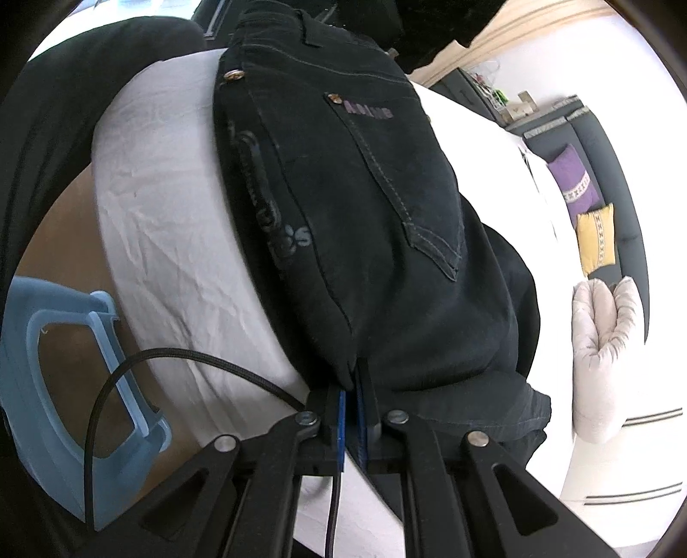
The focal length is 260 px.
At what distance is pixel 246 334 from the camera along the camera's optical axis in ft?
0.331

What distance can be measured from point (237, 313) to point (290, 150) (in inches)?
3.01

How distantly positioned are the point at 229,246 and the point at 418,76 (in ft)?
5.894

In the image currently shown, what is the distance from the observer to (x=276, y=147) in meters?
0.103

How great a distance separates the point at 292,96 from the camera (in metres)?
0.108

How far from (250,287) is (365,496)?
0.128m

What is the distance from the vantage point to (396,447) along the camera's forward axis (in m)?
0.064

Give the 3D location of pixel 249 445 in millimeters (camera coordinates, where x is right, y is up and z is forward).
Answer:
(-26, -41, 61)

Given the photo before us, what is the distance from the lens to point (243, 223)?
0.102m

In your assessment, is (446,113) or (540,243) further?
(540,243)

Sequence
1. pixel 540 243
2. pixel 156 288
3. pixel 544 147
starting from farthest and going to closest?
1. pixel 544 147
2. pixel 540 243
3. pixel 156 288

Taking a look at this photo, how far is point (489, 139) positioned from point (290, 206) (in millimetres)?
736

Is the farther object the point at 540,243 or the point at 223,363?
the point at 540,243

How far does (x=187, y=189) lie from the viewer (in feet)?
0.305

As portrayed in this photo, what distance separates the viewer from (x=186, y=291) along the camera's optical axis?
9.0cm

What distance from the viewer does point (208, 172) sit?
97mm

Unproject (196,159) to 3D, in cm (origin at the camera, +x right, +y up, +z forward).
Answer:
(-6.9, 6.4, 9.5)

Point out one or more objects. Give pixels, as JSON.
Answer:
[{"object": "black cable", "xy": [169, 353]}]
